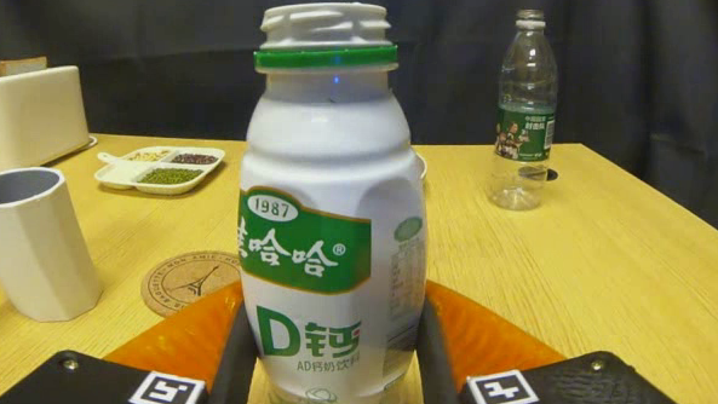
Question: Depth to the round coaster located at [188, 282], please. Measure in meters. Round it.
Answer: The round coaster located at [188, 282] sits about 0.27 meters away.

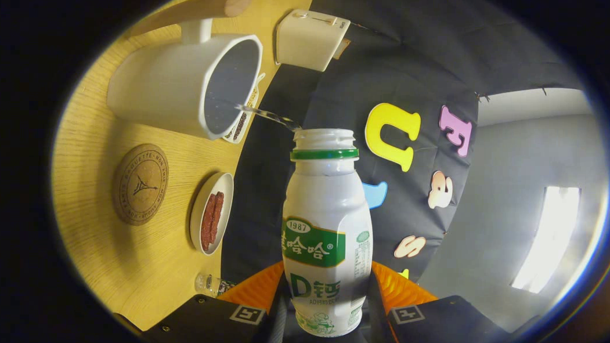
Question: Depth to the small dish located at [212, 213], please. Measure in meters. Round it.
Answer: The small dish located at [212, 213] sits about 0.37 meters away.

